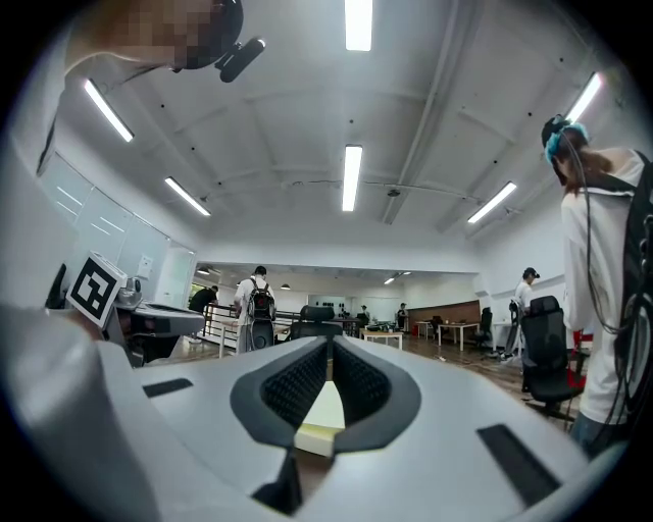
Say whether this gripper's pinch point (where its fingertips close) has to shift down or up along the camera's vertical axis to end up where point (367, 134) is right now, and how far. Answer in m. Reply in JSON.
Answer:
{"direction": "up", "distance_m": 2.058}

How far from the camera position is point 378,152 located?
2254 millimetres

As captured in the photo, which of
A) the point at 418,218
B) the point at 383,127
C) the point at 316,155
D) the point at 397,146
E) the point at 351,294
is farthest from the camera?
the point at 351,294

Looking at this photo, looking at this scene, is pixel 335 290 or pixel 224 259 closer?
pixel 224 259

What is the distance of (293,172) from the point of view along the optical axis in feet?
9.48

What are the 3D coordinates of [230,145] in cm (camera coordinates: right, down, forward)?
(-188.2, -219.2, 219.2)

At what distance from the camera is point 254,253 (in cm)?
370.1

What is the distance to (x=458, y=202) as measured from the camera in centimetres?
276.0

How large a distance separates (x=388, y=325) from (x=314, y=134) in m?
3.83

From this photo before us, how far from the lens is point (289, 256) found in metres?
3.63

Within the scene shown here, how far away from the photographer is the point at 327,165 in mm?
2674

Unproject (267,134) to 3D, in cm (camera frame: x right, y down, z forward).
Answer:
(-106.4, -218.7, 209.2)

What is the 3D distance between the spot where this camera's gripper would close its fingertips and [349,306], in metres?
5.04

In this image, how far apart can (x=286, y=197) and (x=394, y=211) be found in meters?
2.62

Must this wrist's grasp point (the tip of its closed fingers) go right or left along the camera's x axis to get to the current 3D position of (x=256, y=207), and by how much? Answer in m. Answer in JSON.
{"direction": "left", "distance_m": 2.069}

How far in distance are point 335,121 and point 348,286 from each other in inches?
170.98

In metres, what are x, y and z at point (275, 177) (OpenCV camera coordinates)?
(-1.169, -1.813, 3.007)

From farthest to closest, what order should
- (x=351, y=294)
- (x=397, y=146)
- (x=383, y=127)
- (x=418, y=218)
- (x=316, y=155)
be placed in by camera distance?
1. (x=351, y=294)
2. (x=418, y=218)
3. (x=316, y=155)
4. (x=397, y=146)
5. (x=383, y=127)

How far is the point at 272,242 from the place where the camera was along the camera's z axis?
148.40 inches

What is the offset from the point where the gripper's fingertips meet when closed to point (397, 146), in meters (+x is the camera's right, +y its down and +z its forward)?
(1.121, -1.951, 1.964)

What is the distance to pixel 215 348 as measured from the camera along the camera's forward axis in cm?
276.7

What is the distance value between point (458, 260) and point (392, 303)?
8.041 ft

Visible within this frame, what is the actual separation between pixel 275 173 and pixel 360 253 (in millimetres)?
2609

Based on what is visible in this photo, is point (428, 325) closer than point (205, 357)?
No

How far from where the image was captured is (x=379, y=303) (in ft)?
16.04

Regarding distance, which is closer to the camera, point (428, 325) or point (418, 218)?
point (418, 218)

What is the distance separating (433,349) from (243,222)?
6692 millimetres
